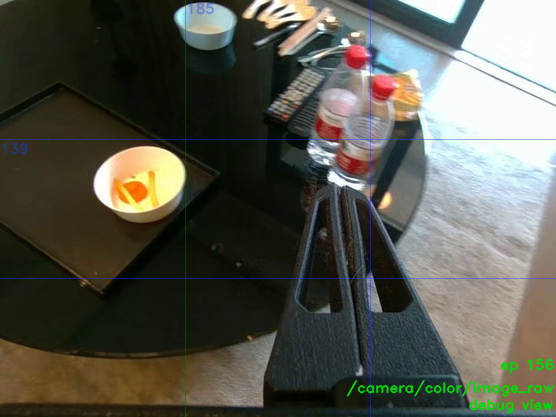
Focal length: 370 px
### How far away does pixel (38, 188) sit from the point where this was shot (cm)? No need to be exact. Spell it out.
fifty-eight centimetres

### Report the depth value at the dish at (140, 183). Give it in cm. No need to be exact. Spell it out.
fifty-nine centimetres

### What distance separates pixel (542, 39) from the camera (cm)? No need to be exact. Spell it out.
one hundred fifty-nine centimetres

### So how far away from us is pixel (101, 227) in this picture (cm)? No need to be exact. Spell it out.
fifty-five centimetres

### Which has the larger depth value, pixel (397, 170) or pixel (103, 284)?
pixel (397, 170)

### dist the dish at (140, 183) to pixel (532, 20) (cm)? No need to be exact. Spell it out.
one hundred eighty-six centimetres

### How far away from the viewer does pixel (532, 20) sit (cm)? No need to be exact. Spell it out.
one hundred fifty-eight centimetres

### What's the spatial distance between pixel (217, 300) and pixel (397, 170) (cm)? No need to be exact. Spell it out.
thirty-nine centimetres

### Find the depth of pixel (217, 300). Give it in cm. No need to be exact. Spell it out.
fifty centimetres

